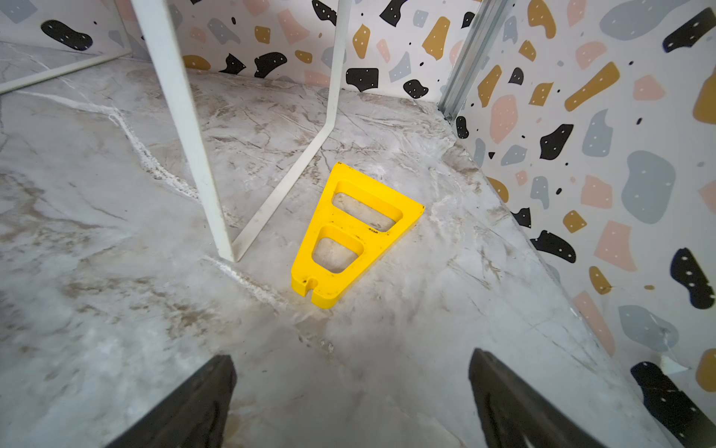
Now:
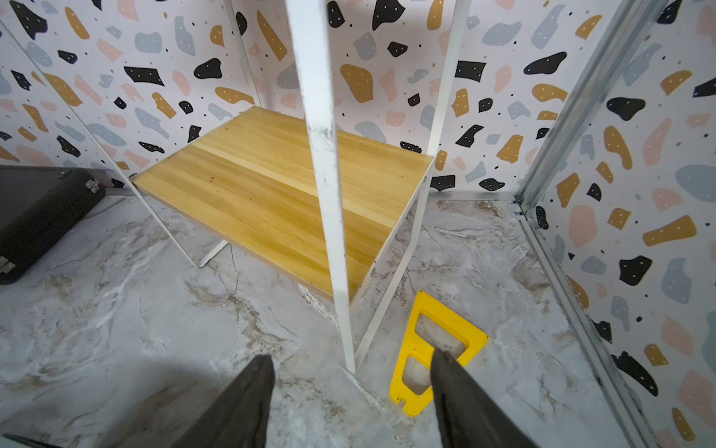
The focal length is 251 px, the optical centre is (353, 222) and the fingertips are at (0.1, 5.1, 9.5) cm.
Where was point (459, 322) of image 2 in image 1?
[389, 193]
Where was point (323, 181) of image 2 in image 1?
out of view
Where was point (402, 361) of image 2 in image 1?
[312, 236]
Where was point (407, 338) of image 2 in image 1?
[320, 211]
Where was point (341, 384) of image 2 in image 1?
[207, 279]
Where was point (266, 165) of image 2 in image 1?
out of view
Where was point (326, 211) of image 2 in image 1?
out of view
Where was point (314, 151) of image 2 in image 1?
out of view
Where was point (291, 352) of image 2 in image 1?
[108, 244]
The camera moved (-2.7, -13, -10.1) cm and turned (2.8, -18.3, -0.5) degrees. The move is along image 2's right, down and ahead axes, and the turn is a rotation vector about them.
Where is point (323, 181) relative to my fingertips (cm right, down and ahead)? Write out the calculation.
Match in image 1: out of view, so can't triangulate
Estimated depth: about 10.3 cm
Right of the camera = (x - centre x) * depth / focal length = (323 - 353) * 10.3 / 251 = -1.2 cm
Down from the camera = (y - centre y) * depth / focal length = (181 - 222) * 10.3 / 251 = -1.7 cm
Offset = (right, down, depth) - fingertips = (-1.2, -1.7, 10.3) - (0.1, 5.1, 9.5) = (-1.3, -6.8, 0.8) cm
If I closed now, would that point be between the fingertips? no
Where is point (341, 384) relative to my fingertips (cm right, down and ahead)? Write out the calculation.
Match in image 1: (207, 279)
Lens distortion: small, but non-square pixels can throw off triangulation
Estimated depth: about 28.9 cm
Right of the camera: about -1.4 cm
Down from the camera: about 17.4 cm
Offset = (right, down, depth) - fingertips = (-1.4, 17.4, 28.9) - (0.1, 5.1, 9.5) = (-1.5, 12.3, 19.4) cm
If I closed now, would that point be between the fingertips? no
